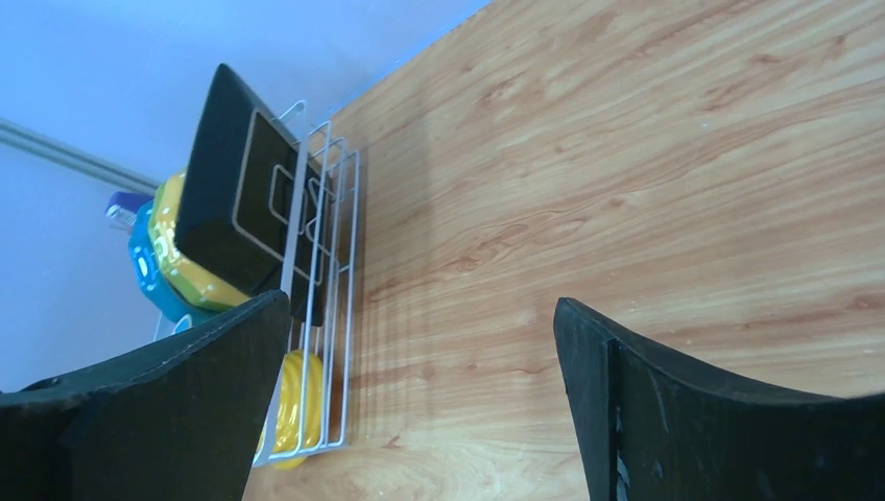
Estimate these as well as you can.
### Estimate the camera's range to the yellow plate at (200, 287). Tell me briefly.
In this image, the depth of the yellow plate at (200, 287) is roughly 47.9 centimeters.

### so is the yellow plate at (200, 287) left of the tool tip or what
yep

